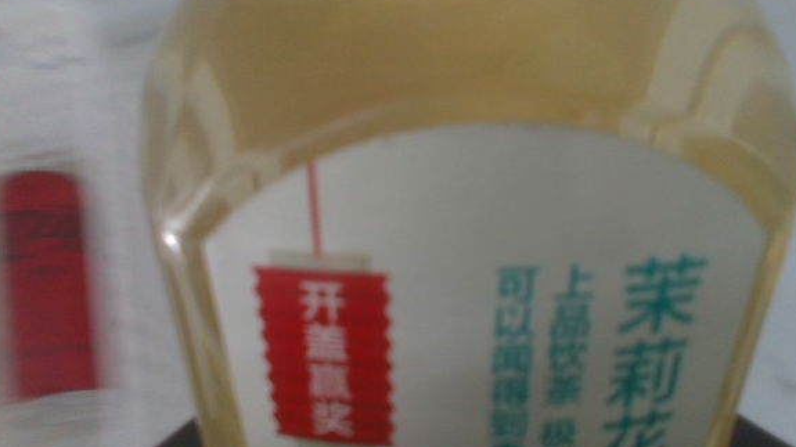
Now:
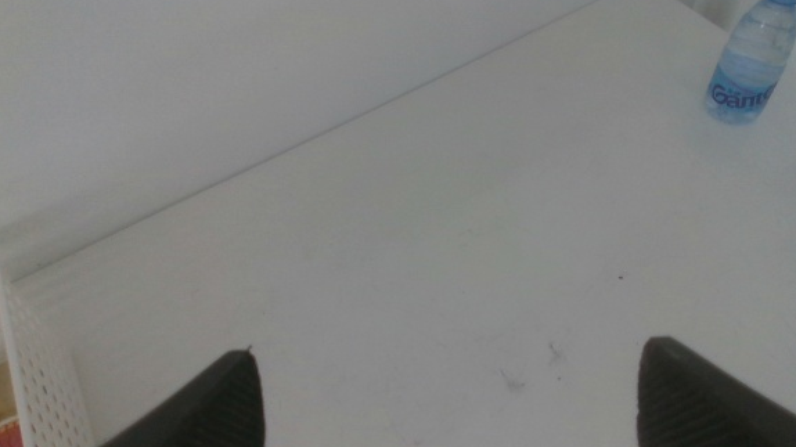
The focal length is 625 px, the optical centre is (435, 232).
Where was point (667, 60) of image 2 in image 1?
out of view
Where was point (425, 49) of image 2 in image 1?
out of view
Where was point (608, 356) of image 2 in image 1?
out of view
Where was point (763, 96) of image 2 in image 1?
out of view
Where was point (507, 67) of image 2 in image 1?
out of view
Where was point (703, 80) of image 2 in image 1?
out of view
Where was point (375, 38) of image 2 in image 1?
out of view
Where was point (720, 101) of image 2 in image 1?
out of view
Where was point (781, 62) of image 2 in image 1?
out of view
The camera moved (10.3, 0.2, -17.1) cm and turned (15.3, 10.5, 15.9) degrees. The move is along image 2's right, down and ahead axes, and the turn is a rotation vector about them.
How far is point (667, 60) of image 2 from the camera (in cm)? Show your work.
Same point in image 1: out of view, so can't triangulate
Estimated depth: about 78.4 cm
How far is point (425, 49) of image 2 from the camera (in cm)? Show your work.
Same point in image 1: out of view, so can't triangulate
Estimated depth: about 74.3 cm
